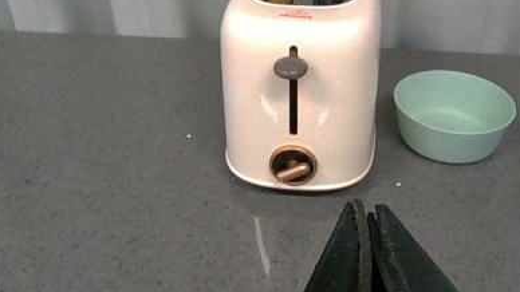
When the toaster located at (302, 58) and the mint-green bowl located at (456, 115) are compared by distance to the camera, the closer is the toaster.
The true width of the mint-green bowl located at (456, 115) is 0.114 m.
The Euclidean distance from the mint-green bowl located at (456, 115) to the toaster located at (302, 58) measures 0.259 m.
